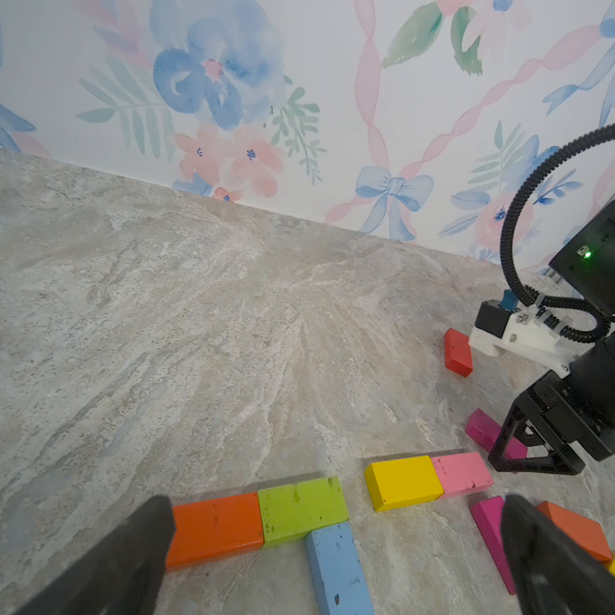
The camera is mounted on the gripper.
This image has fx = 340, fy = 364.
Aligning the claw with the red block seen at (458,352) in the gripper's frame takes 5.6 in right and 5.4 in down.
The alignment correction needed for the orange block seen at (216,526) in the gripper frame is 2.8 in left and 4.1 in down.
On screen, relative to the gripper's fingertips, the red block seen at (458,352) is higher.
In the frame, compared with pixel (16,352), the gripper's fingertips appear lower.
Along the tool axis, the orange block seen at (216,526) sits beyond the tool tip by 2.5 in.
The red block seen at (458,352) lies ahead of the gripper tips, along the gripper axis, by 11.1 in.
